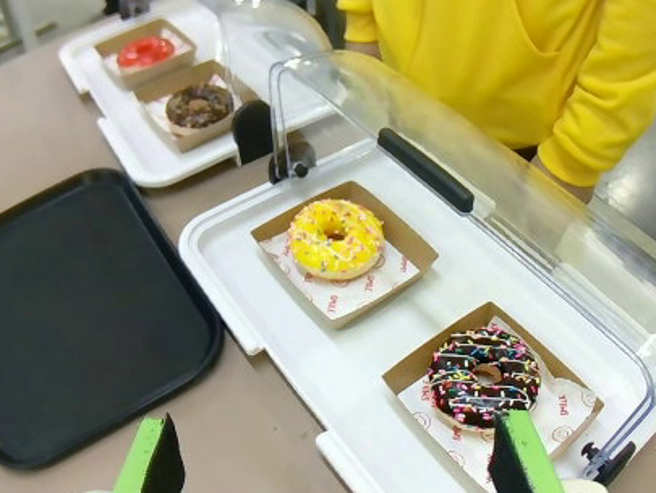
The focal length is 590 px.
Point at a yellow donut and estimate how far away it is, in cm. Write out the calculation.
Location: (334, 234)
Edges: (289, 240), (383, 240)
Span in pixels = 383 - 289 = 94 px
True span ~ 9.3 cm
Distance = focal length * true span / span in pixels = 590 * 9.3 / 94 = 58.4 cm
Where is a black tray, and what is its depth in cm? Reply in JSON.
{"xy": [83, 320], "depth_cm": 57.4}
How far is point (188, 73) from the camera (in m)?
0.862
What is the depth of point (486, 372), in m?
0.479
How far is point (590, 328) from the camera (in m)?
0.521
